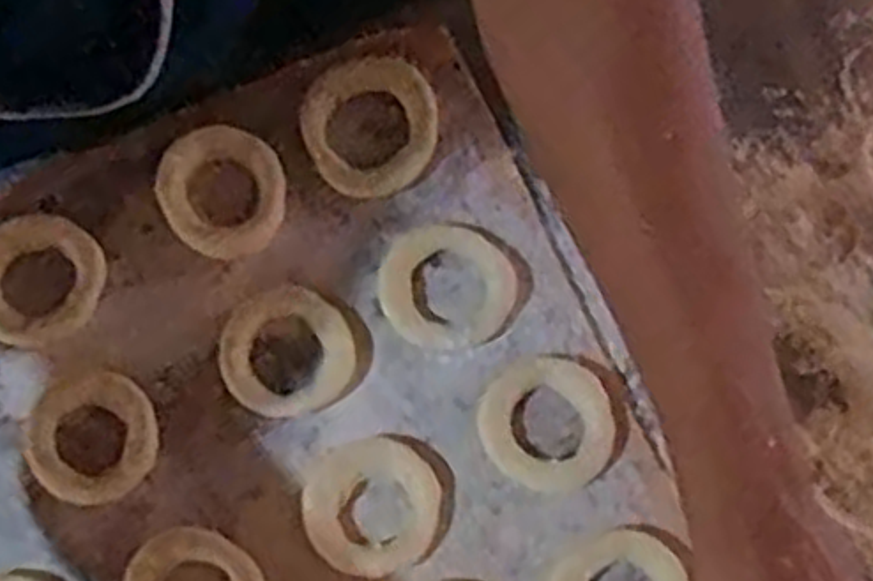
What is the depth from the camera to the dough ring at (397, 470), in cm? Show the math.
Opposite edges: (300, 505), (447, 505)
Actual size across the view ≈ 6.3 cm
Size in the image = 447 - 300 = 147 px
Focal length ≈ 1130 px
Distance from the camera = focal length × actual size / size in the image = 1130 × 6.3 / 147 = 48.4 cm
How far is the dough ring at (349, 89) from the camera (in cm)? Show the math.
Opposite edges: (369, 55), (369, 200)
Actual size across the view ≈ 6.6 cm
Size in the image = 200 - 55 = 145 px
Distance from the camera = focal length × actual size / size in the image = 1130 × 6.6 / 145 = 51.4 cm
